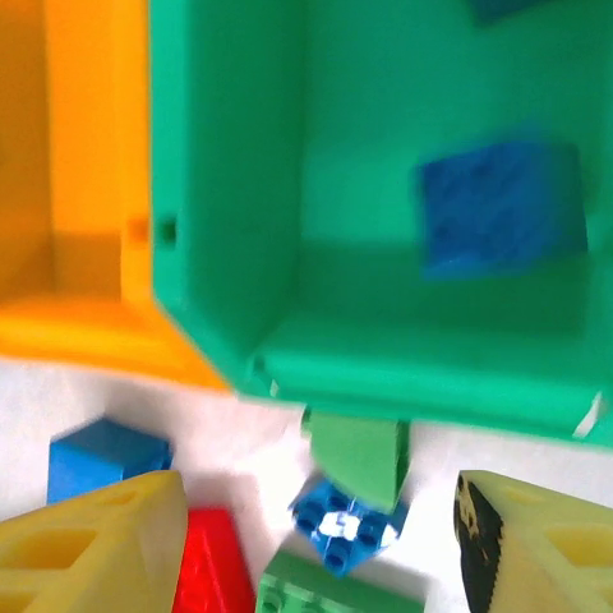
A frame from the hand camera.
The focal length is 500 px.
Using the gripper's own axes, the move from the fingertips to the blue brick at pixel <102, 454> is 88 millimetres to the left, 73 millimetres down and 91 millimetres forward.
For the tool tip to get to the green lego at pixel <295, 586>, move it 8 millimetres to the left, 111 millimetres down and 59 millimetres forward.
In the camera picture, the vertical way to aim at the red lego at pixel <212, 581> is down.
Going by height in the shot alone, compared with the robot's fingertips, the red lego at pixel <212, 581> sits lower.
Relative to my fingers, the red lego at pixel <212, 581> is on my left.
